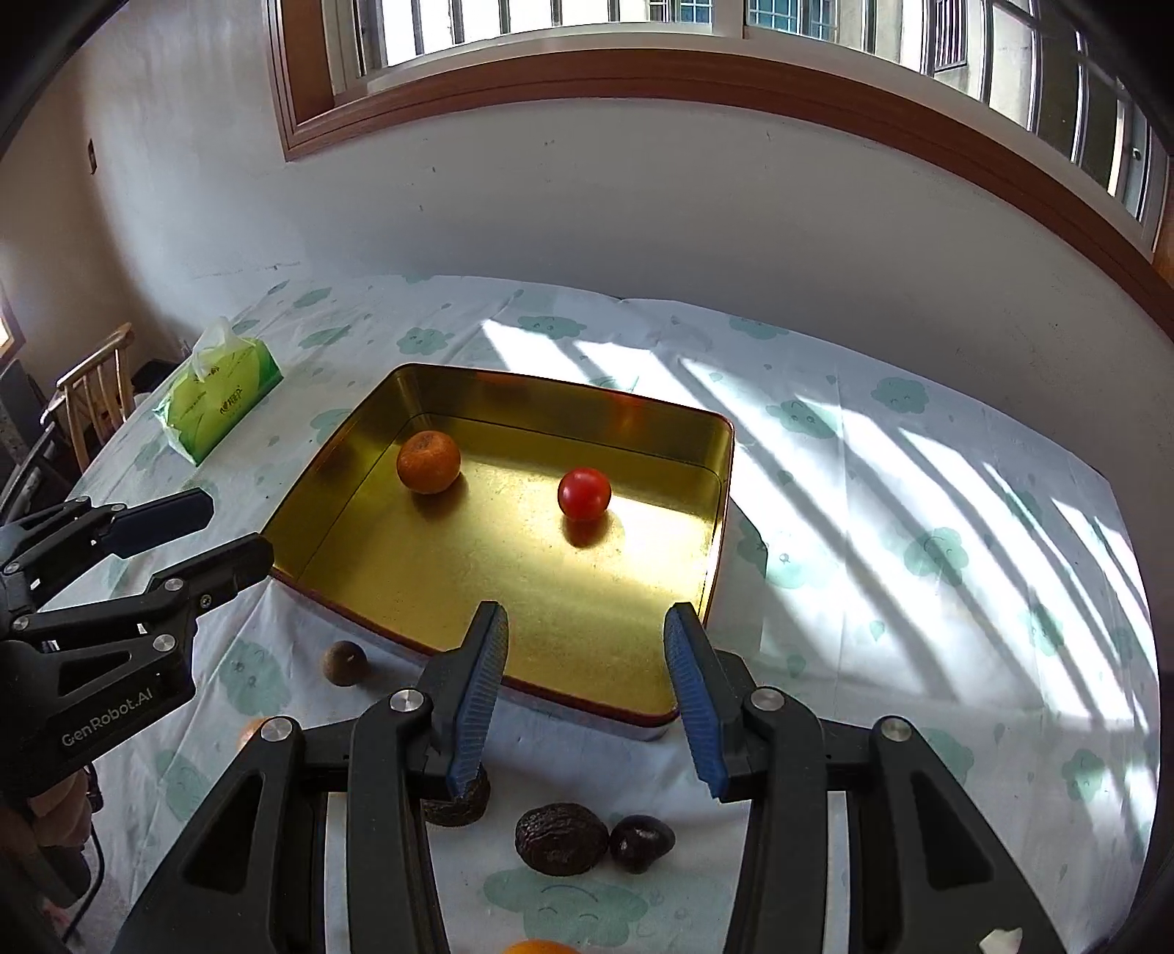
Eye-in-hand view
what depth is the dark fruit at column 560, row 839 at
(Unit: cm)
14.0cm
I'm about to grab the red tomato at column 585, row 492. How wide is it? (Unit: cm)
3.0cm
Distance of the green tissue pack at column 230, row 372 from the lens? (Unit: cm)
33.3cm
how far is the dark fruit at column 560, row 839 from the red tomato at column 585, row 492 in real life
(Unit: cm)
17.7cm
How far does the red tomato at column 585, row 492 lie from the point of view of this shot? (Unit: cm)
25.1cm
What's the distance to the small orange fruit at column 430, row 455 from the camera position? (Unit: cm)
26.7cm
